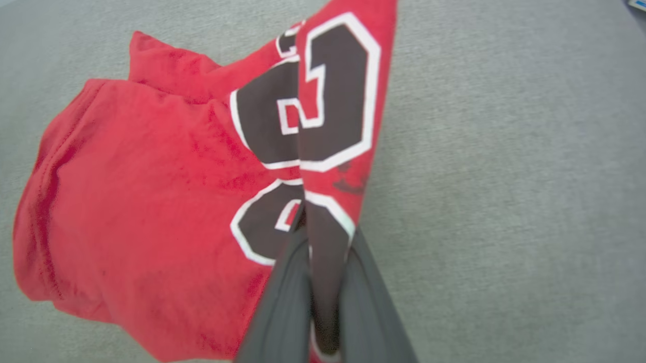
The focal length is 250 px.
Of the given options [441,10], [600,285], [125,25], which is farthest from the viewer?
[125,25]

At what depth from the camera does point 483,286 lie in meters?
0.14

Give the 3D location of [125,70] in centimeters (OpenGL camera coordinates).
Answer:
(-16.5, 9.3, -20.3)

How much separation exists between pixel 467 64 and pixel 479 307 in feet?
0.50

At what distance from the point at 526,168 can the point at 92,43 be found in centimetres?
36.8

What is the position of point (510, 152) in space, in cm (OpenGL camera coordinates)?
(11.4, 1.7, -15.1)

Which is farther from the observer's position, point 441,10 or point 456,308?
point 441,10

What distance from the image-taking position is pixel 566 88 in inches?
6.08

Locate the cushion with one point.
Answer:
(508, 177)

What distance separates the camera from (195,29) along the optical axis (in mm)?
205

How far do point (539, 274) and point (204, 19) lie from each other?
29.9 centimetres

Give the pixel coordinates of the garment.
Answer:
[148,192]

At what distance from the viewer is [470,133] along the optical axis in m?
0.16

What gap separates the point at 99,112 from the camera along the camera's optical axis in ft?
0.48

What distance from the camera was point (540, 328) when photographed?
0.13 meters

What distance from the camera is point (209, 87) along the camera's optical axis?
0.483ft

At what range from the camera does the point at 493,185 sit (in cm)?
14.8

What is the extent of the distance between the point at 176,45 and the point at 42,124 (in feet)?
0.45

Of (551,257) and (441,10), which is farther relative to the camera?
(441,10)
